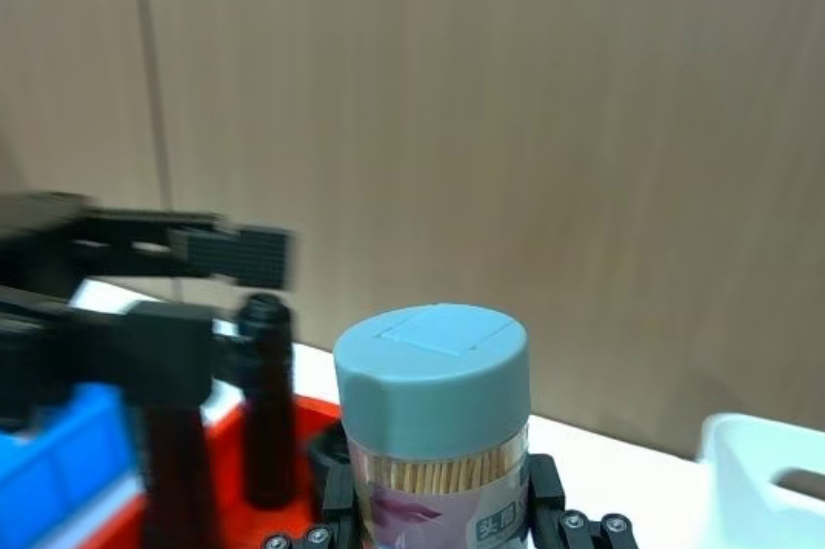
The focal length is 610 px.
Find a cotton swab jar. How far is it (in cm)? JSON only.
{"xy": [433, 375], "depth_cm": 12.2}
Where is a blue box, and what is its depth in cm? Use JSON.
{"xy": [8, 488], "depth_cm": 36.9}
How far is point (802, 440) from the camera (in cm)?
38.7
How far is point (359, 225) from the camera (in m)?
0.57
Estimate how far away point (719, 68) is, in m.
0.41
